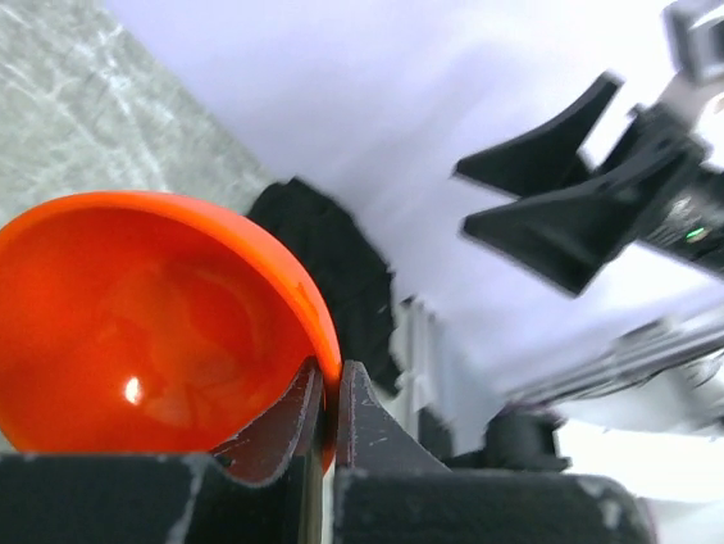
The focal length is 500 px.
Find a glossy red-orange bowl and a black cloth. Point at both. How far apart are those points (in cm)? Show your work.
Glossy red-orange bowl: pixel (136, 321), depth ≈ 17.9 cm
Black cloth: pixel (318, 231), depth ≈ 56.7 cm
Difference in the image plane ≈ 10.0 cm
Depth difference = 56.7 - 17.9 = 38.8 cm
Straight-line distance = √(difference in the image plane² + depth difference²) = √(10.0² + 38.8²) = 40.1 cm
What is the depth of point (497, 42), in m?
0.510
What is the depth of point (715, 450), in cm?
47.5
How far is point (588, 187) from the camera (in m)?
0.271
